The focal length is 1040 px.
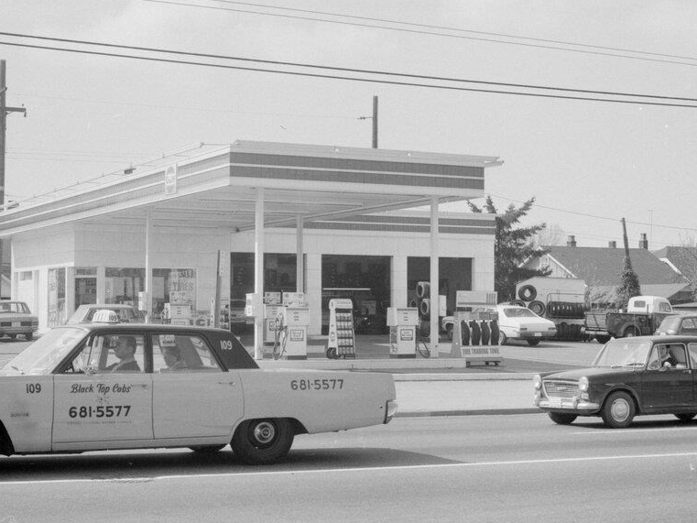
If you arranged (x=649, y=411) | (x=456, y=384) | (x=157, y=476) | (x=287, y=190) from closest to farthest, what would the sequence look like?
(x=157, y=476) → (x=649, y=411) → (x=456, y=384) → (x=287, y=190)

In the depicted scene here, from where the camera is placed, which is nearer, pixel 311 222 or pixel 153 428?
pixel 153 428

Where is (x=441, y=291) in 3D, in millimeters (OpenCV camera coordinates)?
(4303, 1393, 47971)

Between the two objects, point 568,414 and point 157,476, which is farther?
point 568,414

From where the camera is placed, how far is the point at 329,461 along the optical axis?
39.2 ft

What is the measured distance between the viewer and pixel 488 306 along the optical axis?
29.8 m

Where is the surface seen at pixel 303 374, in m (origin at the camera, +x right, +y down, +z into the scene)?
(-0.51, 1.28, 11.77)

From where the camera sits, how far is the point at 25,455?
11.6 metres

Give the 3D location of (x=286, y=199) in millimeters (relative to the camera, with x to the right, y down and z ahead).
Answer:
(-1923, -1923, 31981)

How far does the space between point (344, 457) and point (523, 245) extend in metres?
61.3

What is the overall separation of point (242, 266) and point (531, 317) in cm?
1220

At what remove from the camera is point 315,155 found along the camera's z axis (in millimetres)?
27211

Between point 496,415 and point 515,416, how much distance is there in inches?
13.9

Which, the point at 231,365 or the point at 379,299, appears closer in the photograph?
the point at 231,365

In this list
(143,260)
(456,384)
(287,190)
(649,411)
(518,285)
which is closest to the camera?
(649,411)

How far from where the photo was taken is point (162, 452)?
12.5 meters

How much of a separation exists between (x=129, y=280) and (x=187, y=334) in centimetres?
2933

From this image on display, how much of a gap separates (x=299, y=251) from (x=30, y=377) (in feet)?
79.2

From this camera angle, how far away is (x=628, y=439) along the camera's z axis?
47.8 feet

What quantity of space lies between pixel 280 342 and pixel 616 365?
1187cm

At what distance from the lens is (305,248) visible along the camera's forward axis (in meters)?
44.5

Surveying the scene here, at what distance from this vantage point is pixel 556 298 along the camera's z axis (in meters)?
48.6

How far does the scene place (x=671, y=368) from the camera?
54.9ft
